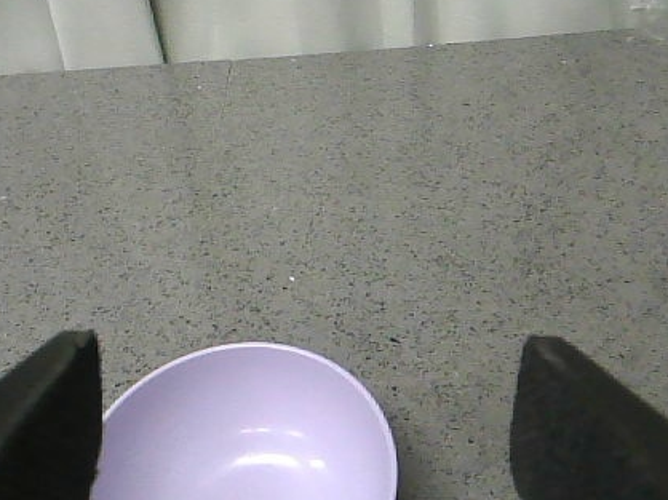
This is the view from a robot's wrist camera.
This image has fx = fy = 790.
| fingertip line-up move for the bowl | 28 millimeters left; 185 millimeters down. |
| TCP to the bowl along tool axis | 189 millimeters. |
